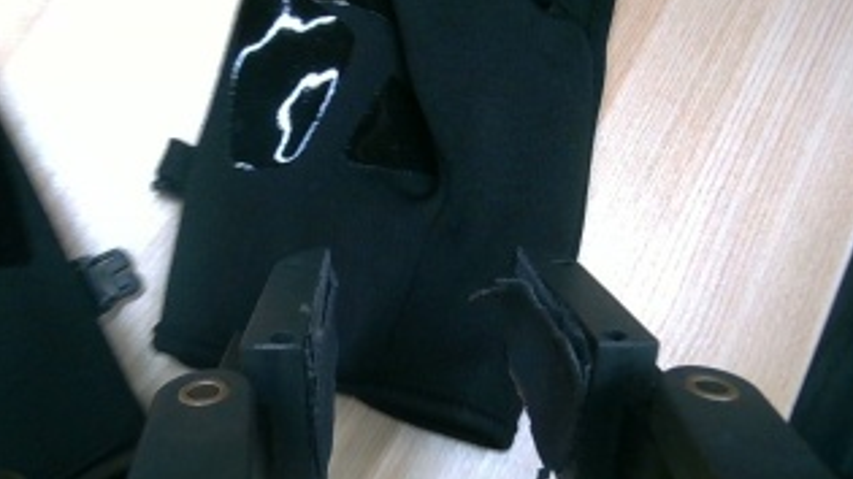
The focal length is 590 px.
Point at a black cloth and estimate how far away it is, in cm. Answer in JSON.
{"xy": [394, 150], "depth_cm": 14.1}
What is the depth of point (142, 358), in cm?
13.4
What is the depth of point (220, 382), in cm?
7.5
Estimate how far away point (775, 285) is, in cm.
16.2
